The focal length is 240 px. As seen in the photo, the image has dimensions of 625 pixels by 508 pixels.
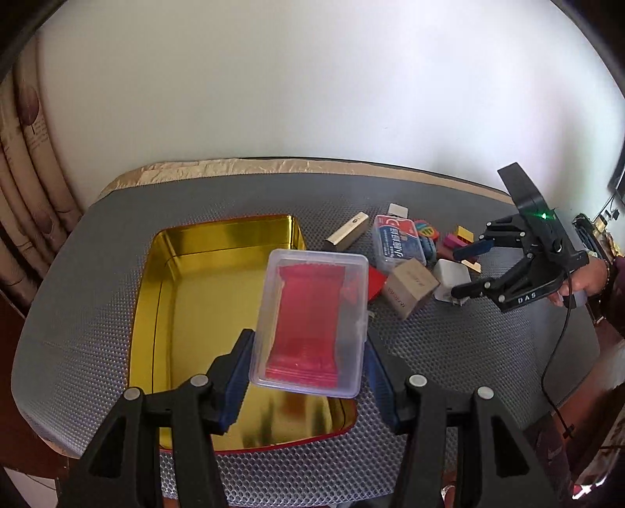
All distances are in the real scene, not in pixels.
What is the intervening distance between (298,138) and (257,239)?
0.309 m

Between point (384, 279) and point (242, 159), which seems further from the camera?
point (242, 159)

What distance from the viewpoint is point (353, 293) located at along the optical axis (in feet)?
0.320

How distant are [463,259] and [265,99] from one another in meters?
0.462

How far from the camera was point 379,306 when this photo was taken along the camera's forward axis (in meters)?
0.265

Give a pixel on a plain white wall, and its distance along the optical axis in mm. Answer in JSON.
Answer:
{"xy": [312, 97], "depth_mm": 400}

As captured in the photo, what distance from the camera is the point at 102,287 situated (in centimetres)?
24.4

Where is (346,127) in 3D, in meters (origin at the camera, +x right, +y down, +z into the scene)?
(0.084, -0.312, 0.456)

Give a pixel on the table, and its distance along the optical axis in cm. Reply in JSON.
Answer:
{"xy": [488, 352], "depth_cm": 22.7}

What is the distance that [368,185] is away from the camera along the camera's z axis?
0.432 m

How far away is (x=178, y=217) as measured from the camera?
1.123 ft

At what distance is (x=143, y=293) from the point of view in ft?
0.649

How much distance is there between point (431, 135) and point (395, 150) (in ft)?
0.347

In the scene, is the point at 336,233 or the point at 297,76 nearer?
the point at 336,233

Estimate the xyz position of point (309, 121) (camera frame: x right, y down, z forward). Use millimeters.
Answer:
(3, -316, 443)

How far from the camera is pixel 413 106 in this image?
1.335ft

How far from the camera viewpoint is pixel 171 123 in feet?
1.303

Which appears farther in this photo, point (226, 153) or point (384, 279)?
point (226, 153)

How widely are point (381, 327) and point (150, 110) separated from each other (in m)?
0.608
